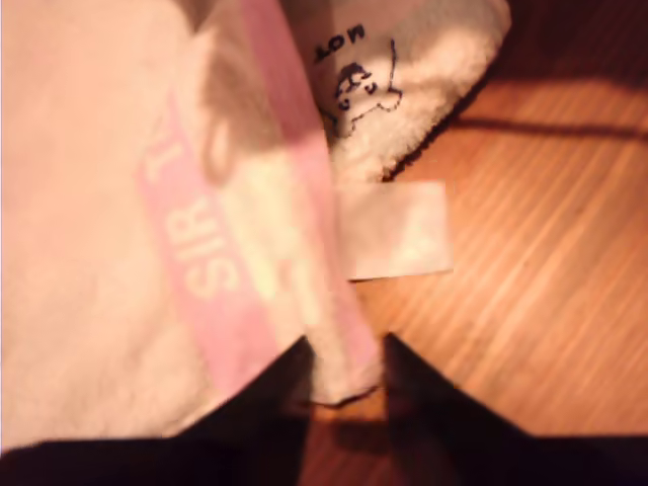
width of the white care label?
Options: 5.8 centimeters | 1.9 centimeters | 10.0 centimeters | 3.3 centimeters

3.3 centimeters

